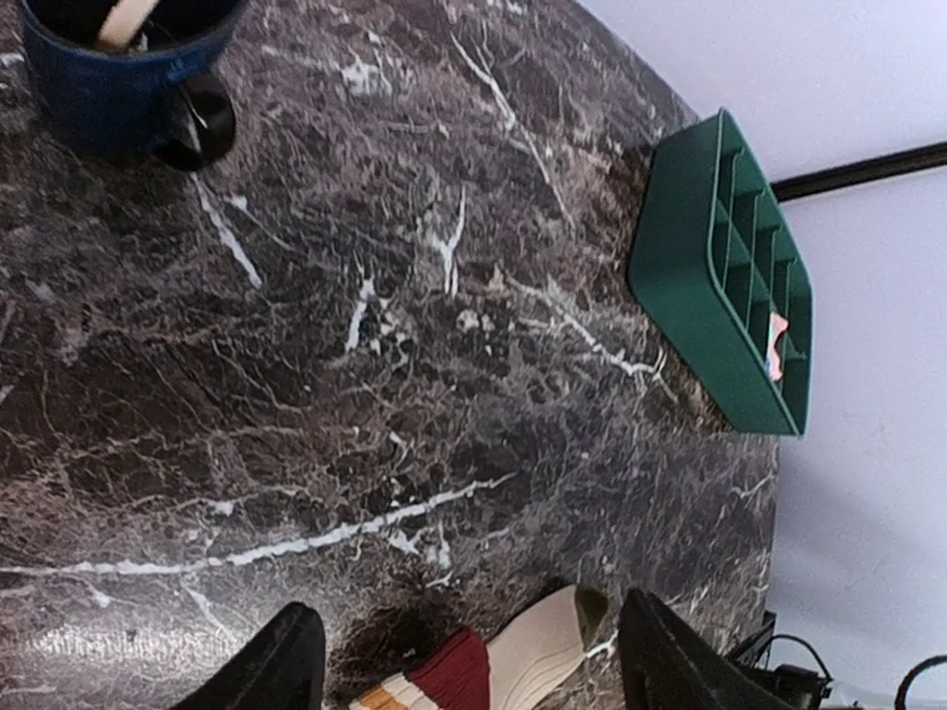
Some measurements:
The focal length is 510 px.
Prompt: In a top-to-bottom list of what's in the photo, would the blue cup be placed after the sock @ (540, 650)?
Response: no

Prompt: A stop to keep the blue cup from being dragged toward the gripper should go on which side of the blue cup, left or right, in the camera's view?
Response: right

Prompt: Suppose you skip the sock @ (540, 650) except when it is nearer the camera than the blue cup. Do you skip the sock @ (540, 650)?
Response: yes

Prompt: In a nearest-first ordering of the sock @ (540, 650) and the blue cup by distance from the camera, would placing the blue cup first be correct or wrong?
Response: correct

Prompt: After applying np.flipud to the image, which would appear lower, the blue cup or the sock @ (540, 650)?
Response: the blue cup

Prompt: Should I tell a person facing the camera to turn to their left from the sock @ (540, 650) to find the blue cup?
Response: no

